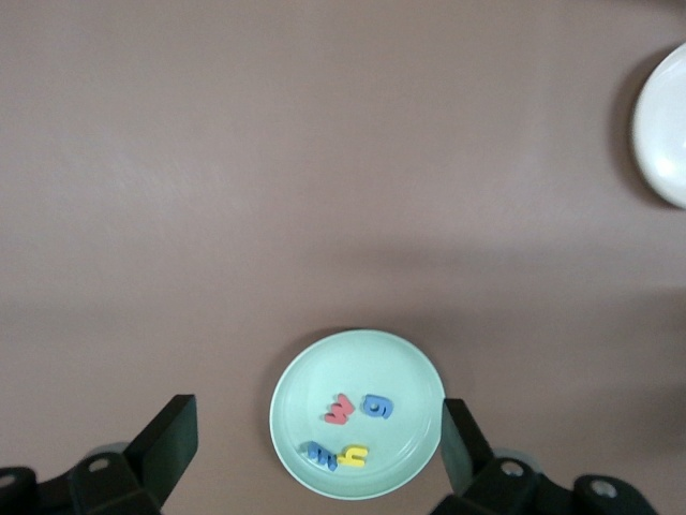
1. To get my fingers lined up with the green plate located at (354,364), which way and how far do I move sideways?
right: 0.7in
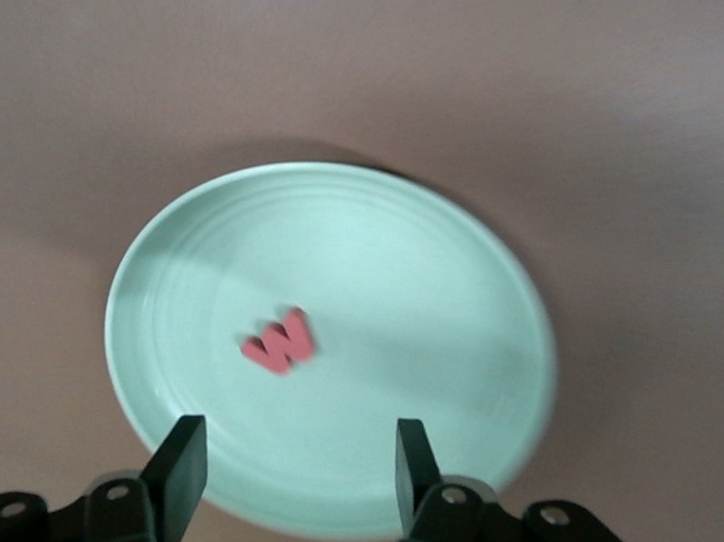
2. To get my fingers lined up with the green plate located at (429,326), which way and how far do I move sideways?
right: 2.1in
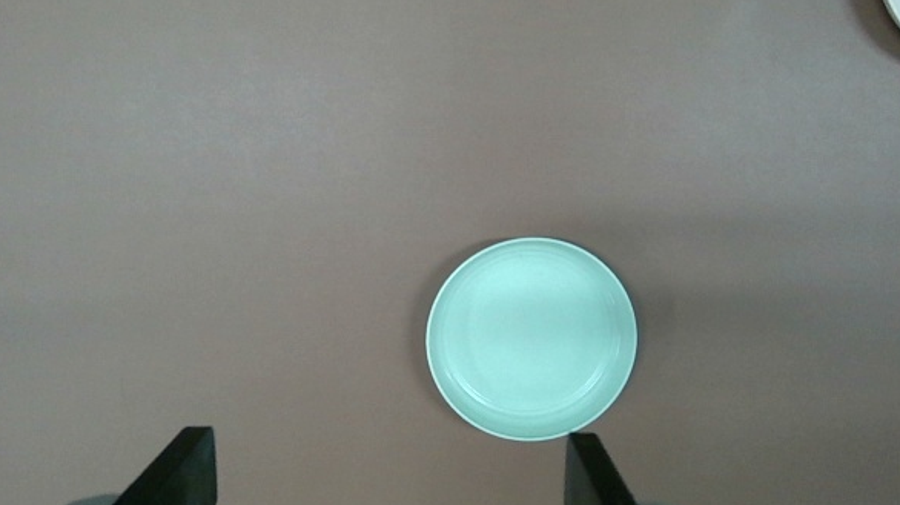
3. To get my fingers lined up with the green plate located at (533,326), which way and how far do I move sideways?
right: 4.3in
